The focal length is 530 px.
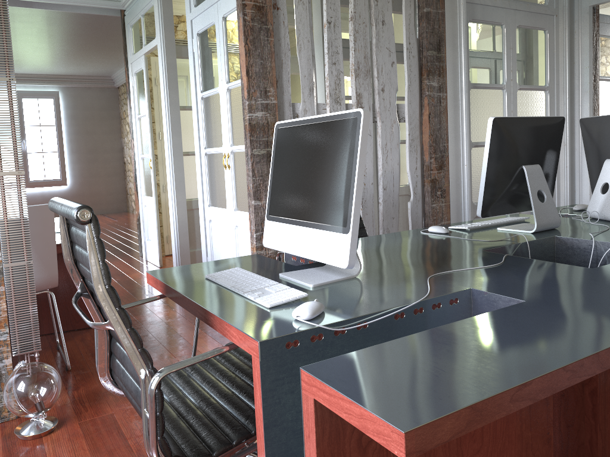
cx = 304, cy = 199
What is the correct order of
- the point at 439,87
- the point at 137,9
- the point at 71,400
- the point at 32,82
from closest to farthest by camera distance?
1. the point at 71,400
2. the point at 439,87
3. the point at 137,9
4. the point at 32,82

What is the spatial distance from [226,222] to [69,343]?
1280 millimetres

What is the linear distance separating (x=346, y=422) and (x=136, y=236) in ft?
24.4

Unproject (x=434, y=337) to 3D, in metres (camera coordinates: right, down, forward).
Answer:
(0.26, 0.27, 1.04)

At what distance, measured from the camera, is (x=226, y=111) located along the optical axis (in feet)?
12.0

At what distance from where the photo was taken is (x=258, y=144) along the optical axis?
279 cm

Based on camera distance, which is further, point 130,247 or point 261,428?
point 130,247

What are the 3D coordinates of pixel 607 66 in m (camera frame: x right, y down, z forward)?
(2.62, -1.14, 4.56)

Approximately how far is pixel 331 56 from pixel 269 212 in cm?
160

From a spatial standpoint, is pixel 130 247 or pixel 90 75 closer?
pixel 130 247

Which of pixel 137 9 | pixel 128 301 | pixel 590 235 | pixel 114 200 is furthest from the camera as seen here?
pixel 114 200

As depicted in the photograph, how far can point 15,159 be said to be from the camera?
7.47ft

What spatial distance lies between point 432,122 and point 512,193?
50.9 inches

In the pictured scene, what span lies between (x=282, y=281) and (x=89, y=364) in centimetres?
190

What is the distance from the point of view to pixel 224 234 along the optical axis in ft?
12.9

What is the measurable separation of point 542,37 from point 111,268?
182 inches

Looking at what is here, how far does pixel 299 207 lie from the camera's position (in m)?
1.58

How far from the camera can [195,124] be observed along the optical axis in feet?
13.7

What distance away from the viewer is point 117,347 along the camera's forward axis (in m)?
1.48

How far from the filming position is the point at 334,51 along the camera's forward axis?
10.1 ft

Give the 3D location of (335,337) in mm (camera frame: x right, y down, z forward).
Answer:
(68, 307, 1166)

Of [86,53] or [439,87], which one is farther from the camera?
[86,53]

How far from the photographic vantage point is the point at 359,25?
3147 millimetres
